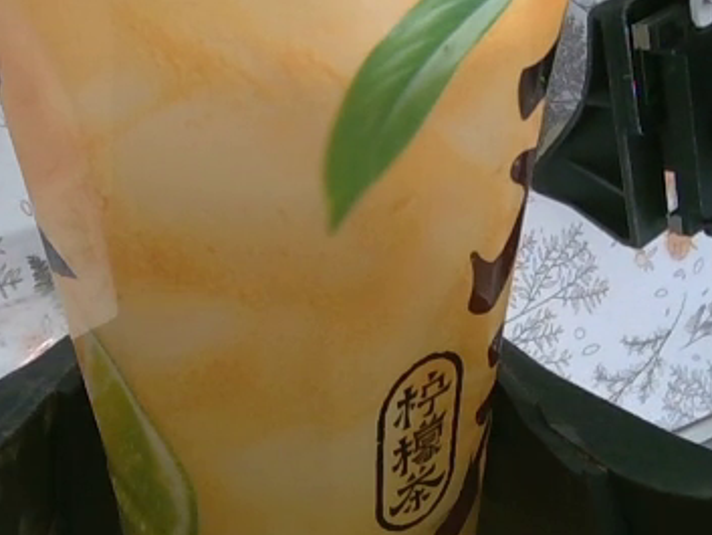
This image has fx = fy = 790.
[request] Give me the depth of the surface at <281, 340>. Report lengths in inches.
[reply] 2.9 in
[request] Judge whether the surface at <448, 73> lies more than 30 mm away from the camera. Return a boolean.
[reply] true
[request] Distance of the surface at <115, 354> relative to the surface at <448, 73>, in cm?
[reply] 4.4 cm
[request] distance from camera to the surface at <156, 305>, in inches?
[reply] 2.9 in
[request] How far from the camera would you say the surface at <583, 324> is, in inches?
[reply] 16.4 in
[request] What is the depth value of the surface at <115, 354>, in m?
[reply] 0.081 m
